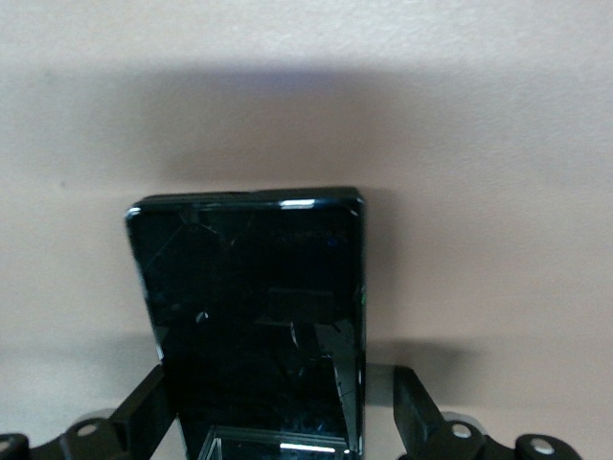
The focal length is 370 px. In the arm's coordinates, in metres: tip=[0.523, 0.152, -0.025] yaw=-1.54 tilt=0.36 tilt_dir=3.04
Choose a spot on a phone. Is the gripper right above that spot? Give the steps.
Phone: at (252, 275)
Spot straight below the gripper: (286, 374)
Error right in the picture ≈ -0.005 m
Error up in the picture ≈ 0.067 m
Picture right, in the arm's axes = (cos(yaw), sin(yaw)) = (cos(-1.54), sin(-1.54)) = (0.031, -1.000)
Picture up, in the arm's axes = (-sin(yaw), cos(yaw)) = (1.000, 0.031)
Move = error right × picture right + error up × picture up = -0.005 × (0.031, -1.000) + 0.067 × (1.000, 0.031) = (0.067, 0.007) m
Target = tip + move = (0.523, 0.152) + (0.067, 0.007) = (0.590, 0.159) m
Distance to move = √(0.067² + 0.007²) = 0.067 m
Lined up (within 0.02 m)? 0.067 ≥ 0.02, so no
